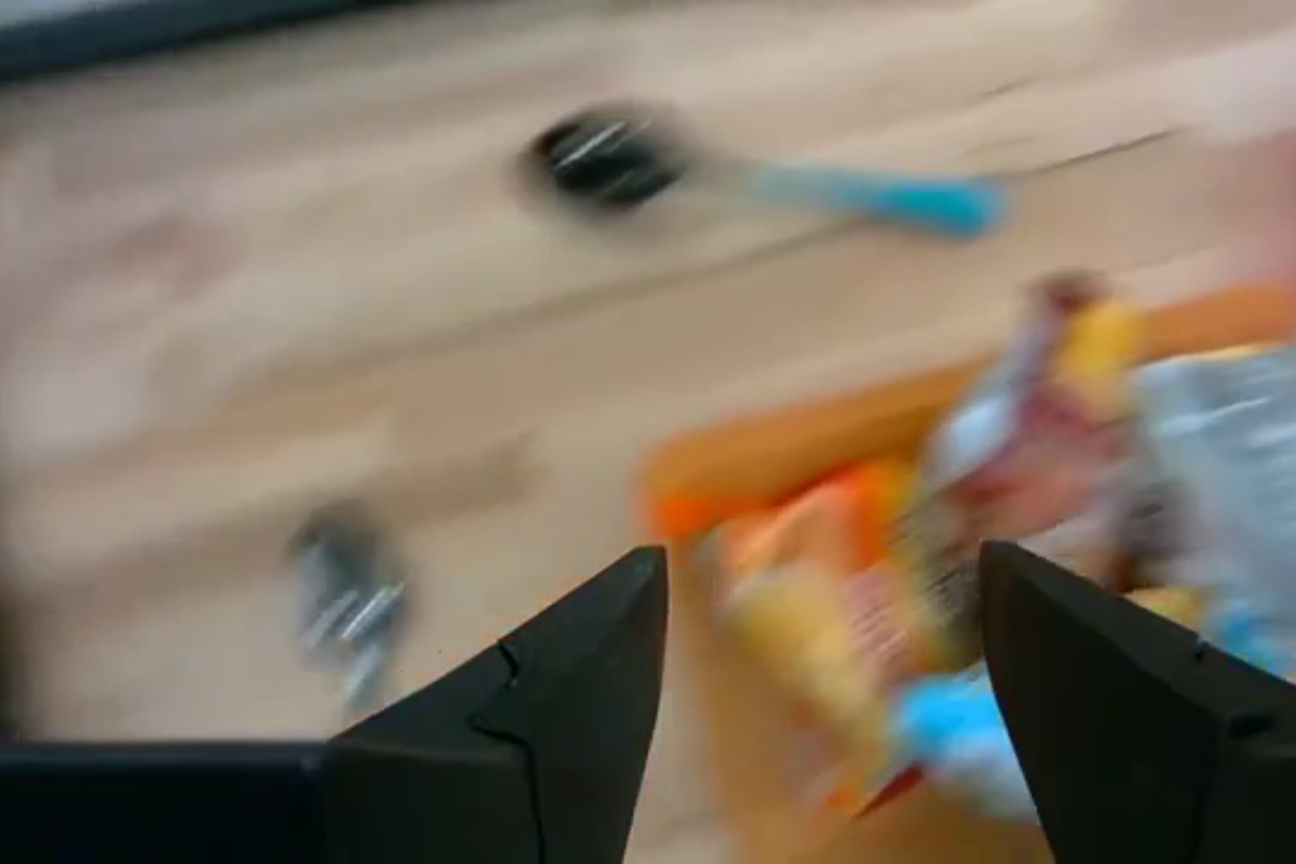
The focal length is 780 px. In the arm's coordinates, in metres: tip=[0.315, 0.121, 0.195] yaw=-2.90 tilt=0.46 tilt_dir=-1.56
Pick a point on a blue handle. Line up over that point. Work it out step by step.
Blue handle: at (954, 207)
Spot straight below the gripper: (734, 537)
Gap right in the image ≈ 0.097 m
Gap up in the image ≈ 0.140 m
Image right, in the arm's axes = (cos(yaw), sin(yaw)) = (cos(-2.90), sin(-2.90)) = (-0.971, -0.239)
Image up, in the arm's axes = (-sin(yaw), cos(yaw)) = (0.239, -0.971)
Move = gap right × image right + gap up × image up = 0.097 × (-0.971, -0.239) + 0.140 × (0.239, -0.971) = (-0.061, -0.159) m
Goal = tip + move = (0.315, 0.121) + (-0.061, -0.159) = (0.254, -0.038) m
Distance to move = √((-0.061)² + (-0.159)²) = 0.170 m
Lined up before the move (within 0.02 m)? 0.170 ≥ 0.02, so no
